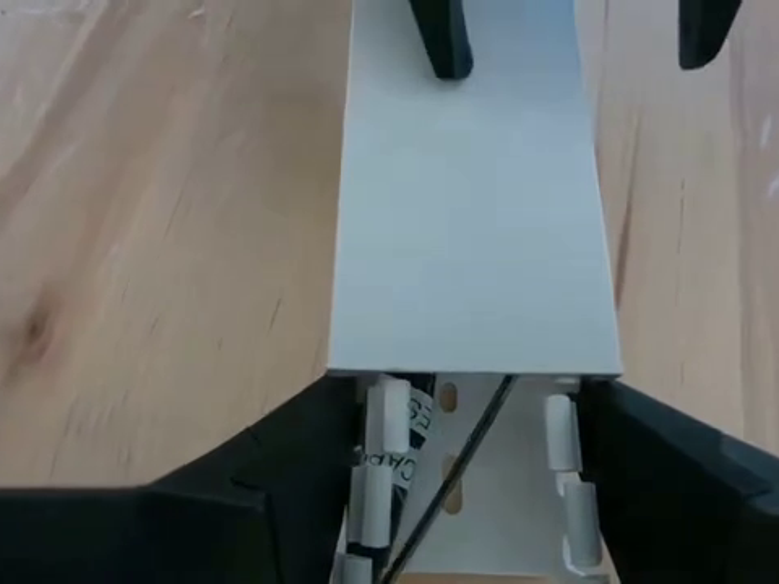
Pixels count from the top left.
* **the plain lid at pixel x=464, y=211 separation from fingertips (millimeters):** 37
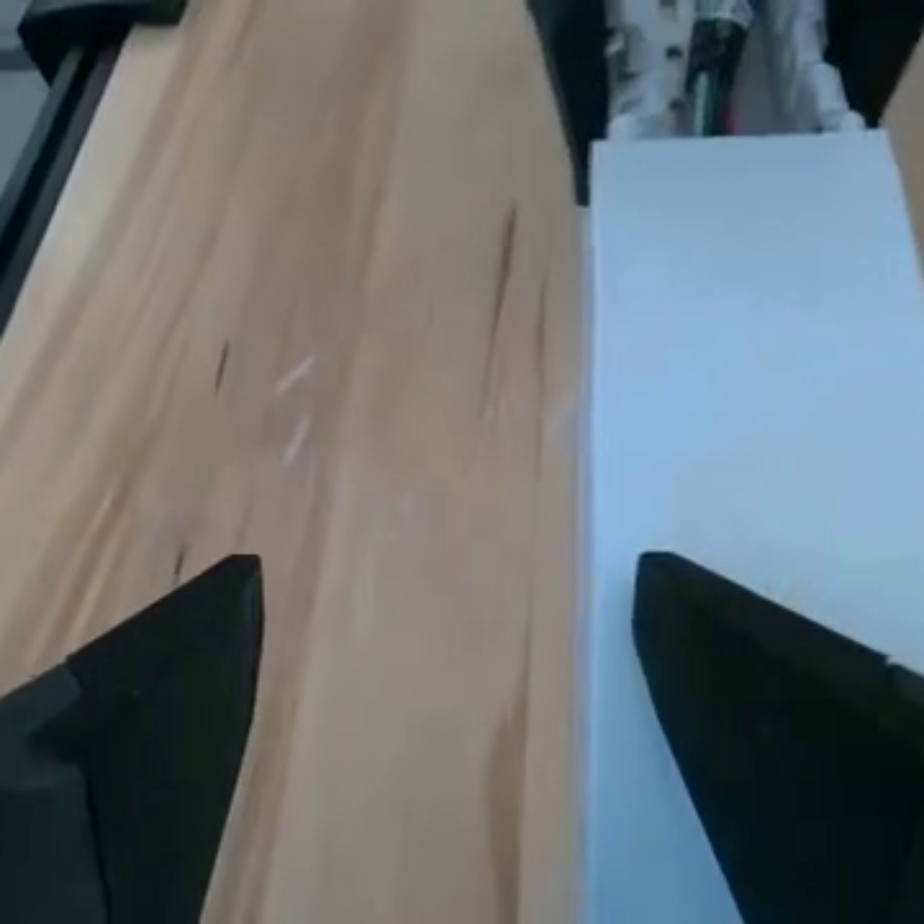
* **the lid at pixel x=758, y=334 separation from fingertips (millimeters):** 61
